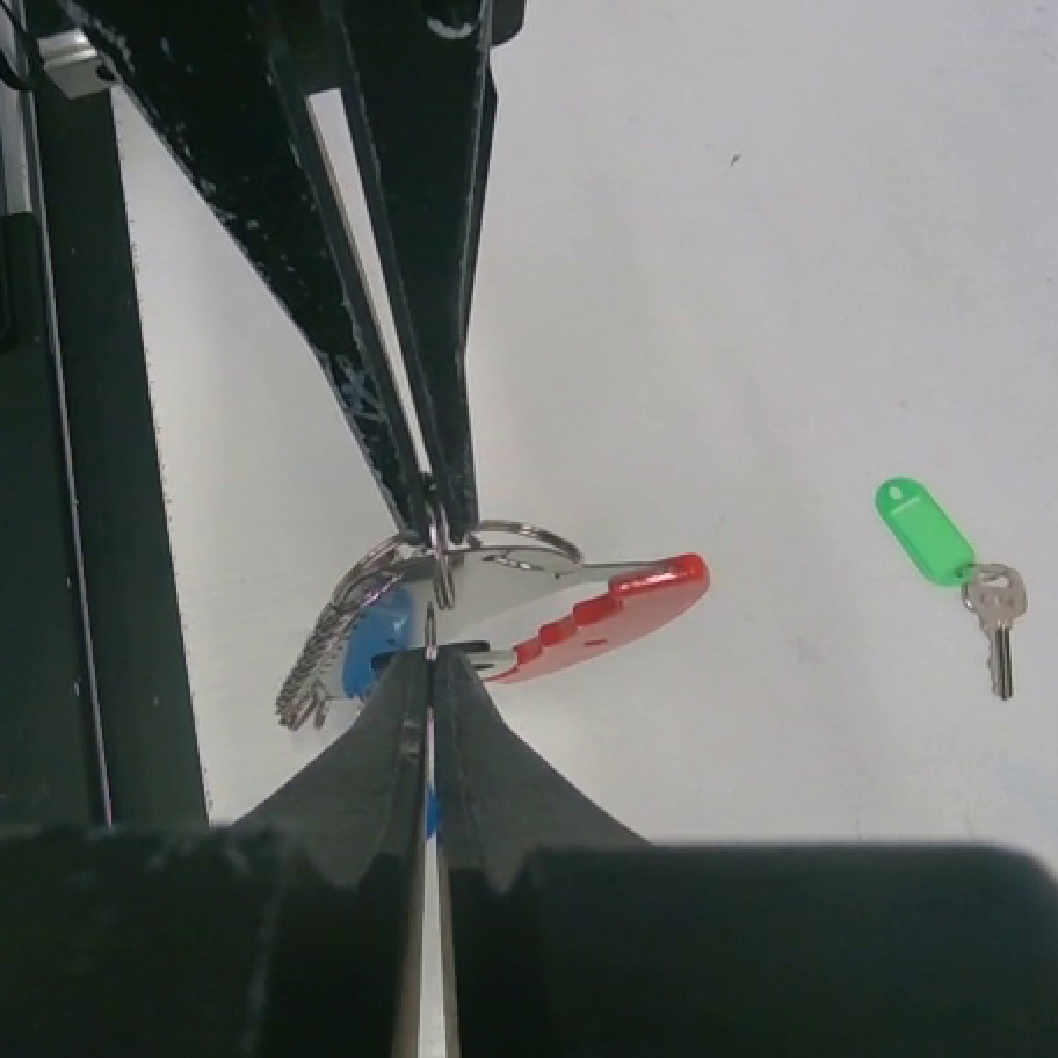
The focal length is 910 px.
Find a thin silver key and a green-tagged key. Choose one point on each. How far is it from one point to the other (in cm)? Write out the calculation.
Thin silver key: pixel (996, 597), depth ≈ 35.0 cm
Green-tagged key: pixel (908, 509), depth ≈ 35.8 cm
Difference across the image ≈ 4.7 cm
Depth difference = 35.8 - 35.0 = 0.8 cm
Straight-line distance = √(difference across the image² + depth difference²) = √(4.7² + 0.8²) = 4.8 cm
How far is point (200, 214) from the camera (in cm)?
38.5
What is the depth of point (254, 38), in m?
0.097
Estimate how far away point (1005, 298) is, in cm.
39.4
